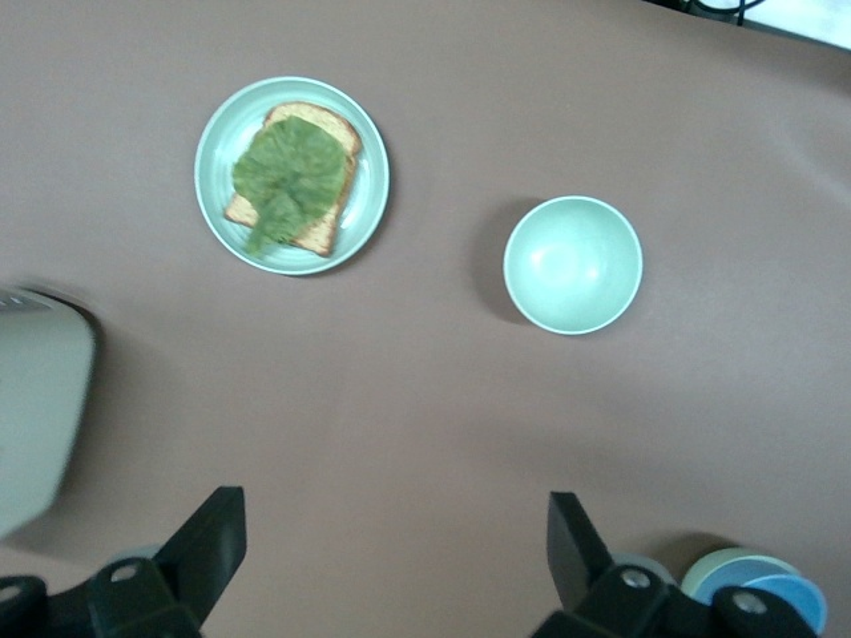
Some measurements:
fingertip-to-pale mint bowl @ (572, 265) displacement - 16 centimetres right, 9 centimetres up, 40 centimetres forward
